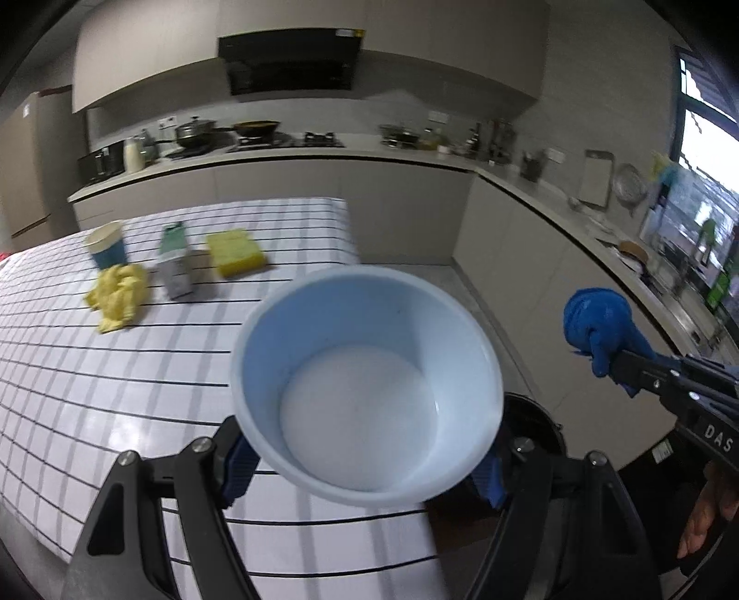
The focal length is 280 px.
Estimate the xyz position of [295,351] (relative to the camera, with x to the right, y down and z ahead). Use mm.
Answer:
(-26, 14, 111)

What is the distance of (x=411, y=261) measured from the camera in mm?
1992

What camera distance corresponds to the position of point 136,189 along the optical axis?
1246mm

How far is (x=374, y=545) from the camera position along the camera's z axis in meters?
0.138

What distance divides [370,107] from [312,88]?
0.444 metres

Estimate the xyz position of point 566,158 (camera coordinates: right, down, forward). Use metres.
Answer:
(1.356, -1.039, 1.273)

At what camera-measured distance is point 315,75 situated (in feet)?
4.496

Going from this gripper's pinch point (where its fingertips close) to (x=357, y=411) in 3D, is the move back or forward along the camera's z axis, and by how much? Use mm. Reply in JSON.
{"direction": "back", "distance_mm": 22}

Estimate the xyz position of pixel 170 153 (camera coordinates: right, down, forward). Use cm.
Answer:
(-132.2, -113.1, 139.7)

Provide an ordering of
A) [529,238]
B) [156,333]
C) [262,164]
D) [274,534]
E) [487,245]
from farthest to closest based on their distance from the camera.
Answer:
[487,245]
[262,164]
[529,238]
[156,333]
[274,534]

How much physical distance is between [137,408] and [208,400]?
0.249ft

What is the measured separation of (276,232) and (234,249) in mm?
106

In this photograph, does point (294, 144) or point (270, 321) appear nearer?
point (270, 321)

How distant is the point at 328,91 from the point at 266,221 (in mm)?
1754

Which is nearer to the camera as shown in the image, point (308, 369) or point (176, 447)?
point (308, 369)

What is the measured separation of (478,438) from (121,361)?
1.055 feet

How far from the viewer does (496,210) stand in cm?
141.2

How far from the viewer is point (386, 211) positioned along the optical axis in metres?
1.699

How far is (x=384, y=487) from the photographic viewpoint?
0.294ft

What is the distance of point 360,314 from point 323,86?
206.7 centimetres

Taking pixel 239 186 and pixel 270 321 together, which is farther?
pixel 239 186

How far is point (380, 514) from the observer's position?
0.512 ft

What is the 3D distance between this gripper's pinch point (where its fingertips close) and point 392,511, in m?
0.105

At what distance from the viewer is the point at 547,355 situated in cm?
112.0

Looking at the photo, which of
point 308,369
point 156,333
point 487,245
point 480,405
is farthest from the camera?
point 487,245

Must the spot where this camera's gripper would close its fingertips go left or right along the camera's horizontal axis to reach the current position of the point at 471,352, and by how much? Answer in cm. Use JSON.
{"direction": "right", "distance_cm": 3.9}

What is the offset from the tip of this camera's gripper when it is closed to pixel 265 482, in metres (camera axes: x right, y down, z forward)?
(-0.066, 0.082, 0.034)
